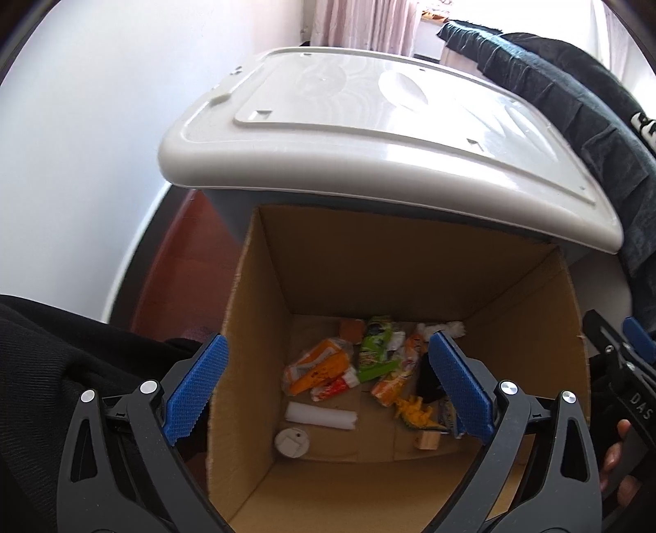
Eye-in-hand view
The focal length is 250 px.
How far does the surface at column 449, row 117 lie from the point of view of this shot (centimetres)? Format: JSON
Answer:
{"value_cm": 24.5}
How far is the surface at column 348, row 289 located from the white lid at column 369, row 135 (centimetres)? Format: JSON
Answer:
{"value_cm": 21.2}
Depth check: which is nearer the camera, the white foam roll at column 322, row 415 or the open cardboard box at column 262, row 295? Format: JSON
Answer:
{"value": "open cardboard box"}
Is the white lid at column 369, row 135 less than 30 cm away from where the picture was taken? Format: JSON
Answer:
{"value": true}
